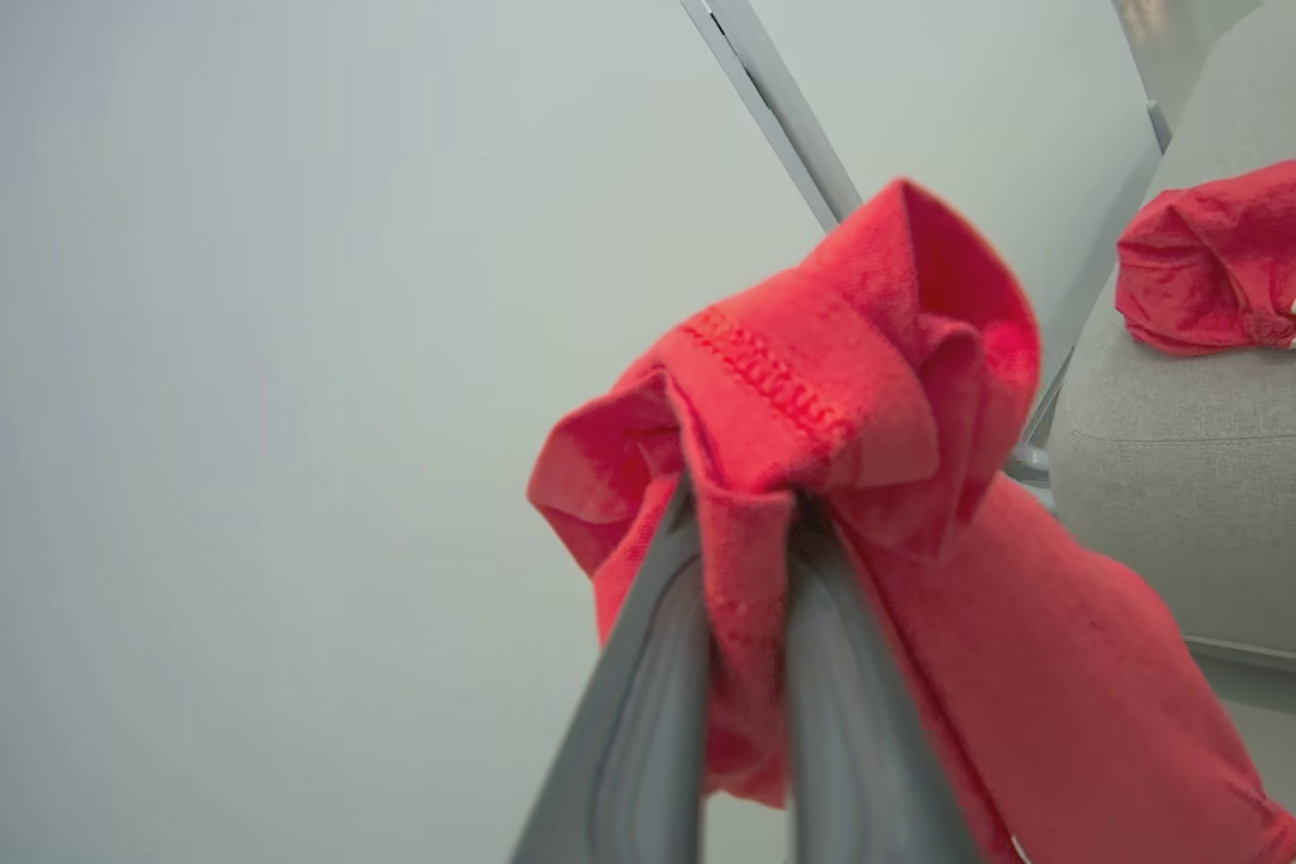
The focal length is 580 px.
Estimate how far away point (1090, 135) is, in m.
1.074
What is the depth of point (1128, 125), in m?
1.168
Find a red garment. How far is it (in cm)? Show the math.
Pixel: (1253, 247)
Endpoints: (1257, 171), (1266, 346)
Apparent span = √((1266 − 1257)² + (346 − 171)²) = 175 px
Physical span ≈ 12.0 cm
Depth = focal length × physical span ÷ apparent span = 580 × 12.0 ÷ 175 = 39.8 cm
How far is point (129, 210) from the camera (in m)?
0.338
